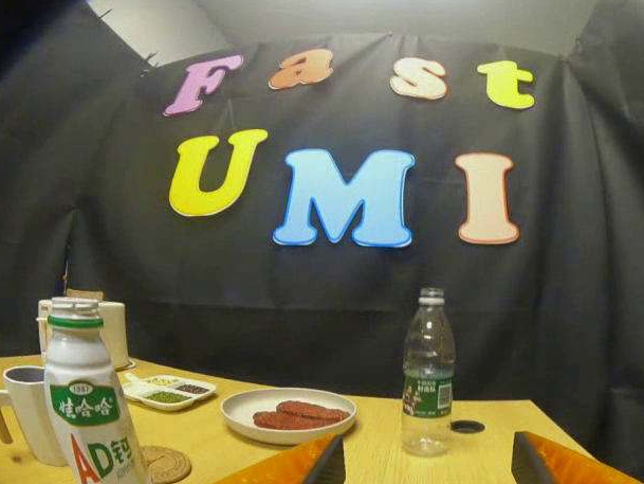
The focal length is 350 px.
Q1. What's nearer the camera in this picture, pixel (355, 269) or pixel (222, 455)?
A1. Comparing pixel (355, 269) and pixel (222, 455), the smaller distance from the camera belongs to pixel (222, 455).

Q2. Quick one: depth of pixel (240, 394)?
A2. From where the picture was taken, pixel (240, 394) is about 17.8 in away.

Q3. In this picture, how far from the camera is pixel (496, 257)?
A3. Pixel (496, 257) lies at roughly 28.2 in from the camera.

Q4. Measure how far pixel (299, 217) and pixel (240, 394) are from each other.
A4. Pixel (299, 217) and pixel (240, 394) sit about 19.5 in from each other.

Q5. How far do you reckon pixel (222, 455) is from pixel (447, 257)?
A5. The Euclidean distance from pixel (222, 455) to pixel (447, 257) measures 25.2 in.

